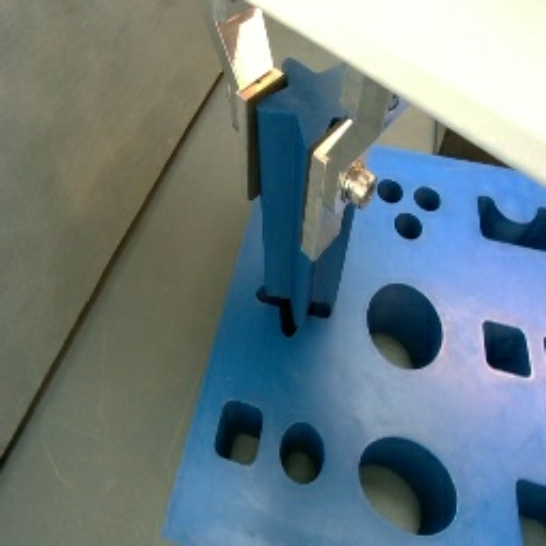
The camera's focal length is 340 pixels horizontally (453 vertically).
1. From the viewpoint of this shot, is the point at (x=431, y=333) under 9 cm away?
no
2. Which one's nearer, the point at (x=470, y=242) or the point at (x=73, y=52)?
the point at (x=470, y=242)
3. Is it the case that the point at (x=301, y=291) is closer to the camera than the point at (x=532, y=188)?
yes
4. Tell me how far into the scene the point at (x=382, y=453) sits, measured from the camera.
18.5 cm
